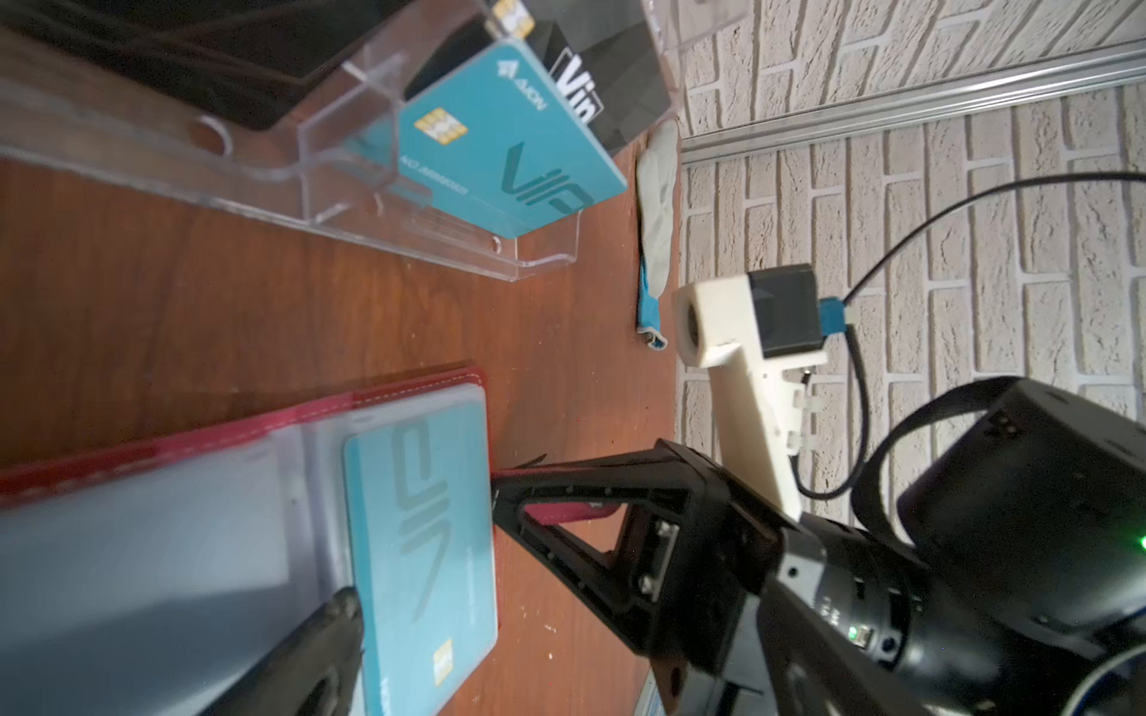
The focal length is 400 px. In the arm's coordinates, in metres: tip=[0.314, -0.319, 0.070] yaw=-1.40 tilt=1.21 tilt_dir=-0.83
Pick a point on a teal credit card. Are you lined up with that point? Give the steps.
Teal credit card: at (415, 466)
Going straight down, the gripper lands at: (403, 570)
Error right in the picture ≈ 0.004 m
Error up in the picture ≈ 0.027 m
Picture right, in the arm's axes = (cos(yaw), sin(yaw)) = (cos(-1.40), sin(-1.40)) = (0.170, -0.985)
Picture up, in the arm's axes = (-sin(yaw), cos(yaw)) = (0.985, 0.170)
Move = error right × picture right + error up × picture up = 0.004 × (0.170, -0.985) + 0.027 × (0.985, 0.170) = (0.027, 0.001) m
Target = tip + move = (0.314, -0.319) + (0.027, 0.001) = (0.341, -0.318) m
Length of the move = √(0.027² + 0.001²) = 0.027 m
Lined up (within 0.02 m)? 0.027 ≥ 0.02, so no
